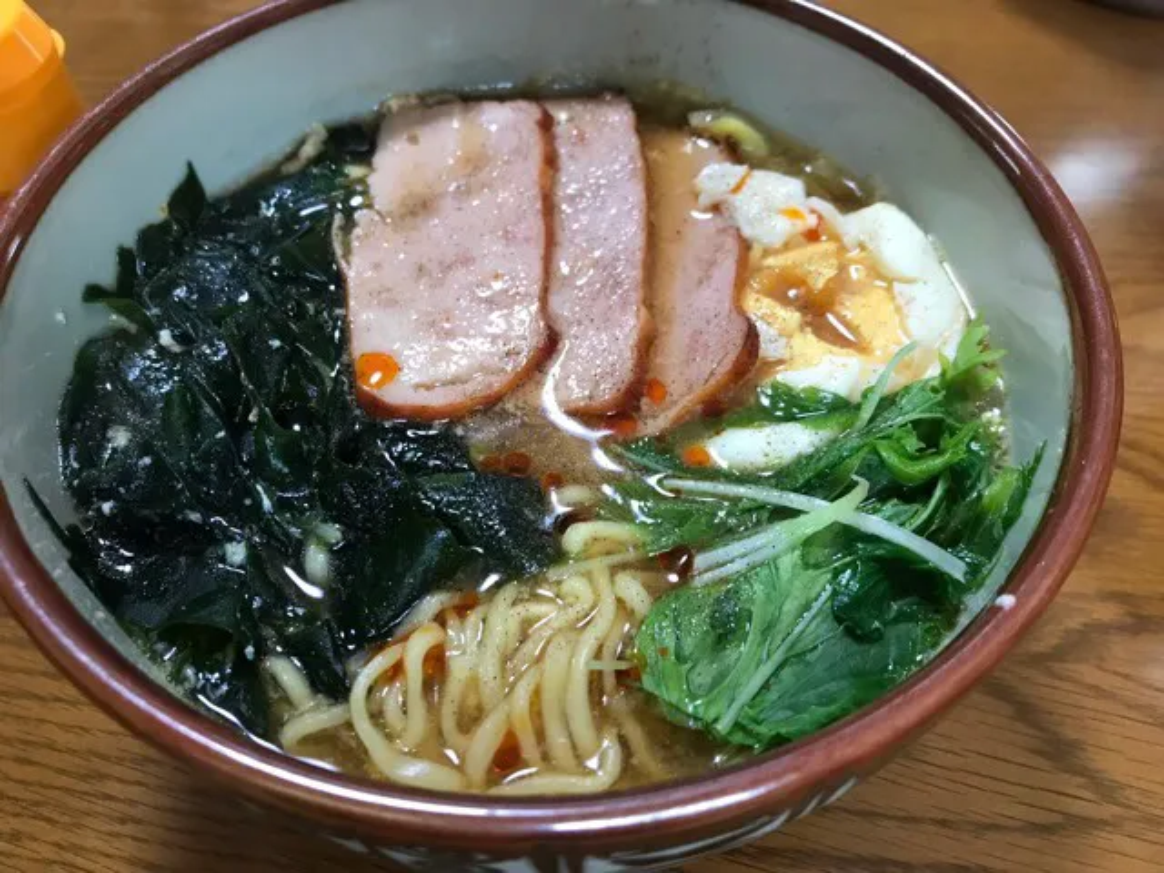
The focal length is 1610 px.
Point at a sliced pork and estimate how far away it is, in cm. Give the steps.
Position in the image: (451, 257)
Edge pixels: (422, 417), (481, 104)
Span in the image = √((481 − 422)² + (417 − 104)²) = 319 px
Actual span ≈ 5.5 cm
Depth = focal length × actual span ÷ span in the image = 1610 × 5.5 ÷ 319 = 27.8 cm
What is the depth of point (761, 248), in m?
0.282
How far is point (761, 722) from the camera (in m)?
0.221
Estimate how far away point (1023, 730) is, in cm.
24.0
